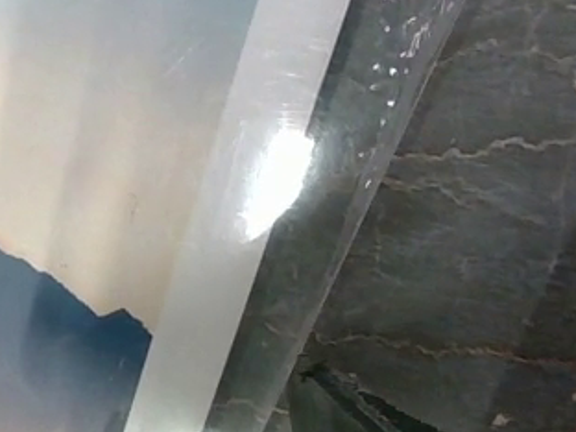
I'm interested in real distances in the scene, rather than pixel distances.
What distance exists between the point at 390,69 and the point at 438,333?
4.6 cm

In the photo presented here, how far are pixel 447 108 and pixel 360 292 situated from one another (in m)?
0.035

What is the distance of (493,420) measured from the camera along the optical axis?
0.482 feet

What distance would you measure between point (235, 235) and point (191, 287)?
0.014 m

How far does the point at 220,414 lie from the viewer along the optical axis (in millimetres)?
158

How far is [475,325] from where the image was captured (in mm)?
146

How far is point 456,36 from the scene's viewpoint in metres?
0.142

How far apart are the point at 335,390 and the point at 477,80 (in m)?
0.056

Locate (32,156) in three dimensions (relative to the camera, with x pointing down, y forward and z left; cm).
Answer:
(-1.3, 16.2, 5.3)

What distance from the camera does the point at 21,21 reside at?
0.160 m

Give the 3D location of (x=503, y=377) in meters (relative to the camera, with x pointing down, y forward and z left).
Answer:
(0.028, 0.146, -0.036)

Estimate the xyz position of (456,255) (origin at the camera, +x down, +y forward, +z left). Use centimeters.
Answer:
(0.7, 14.5, -2.8)

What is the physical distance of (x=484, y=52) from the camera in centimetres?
14.1

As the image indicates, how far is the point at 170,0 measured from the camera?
0.151 metres

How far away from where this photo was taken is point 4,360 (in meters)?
0.169

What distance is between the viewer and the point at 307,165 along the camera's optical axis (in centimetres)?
14.9
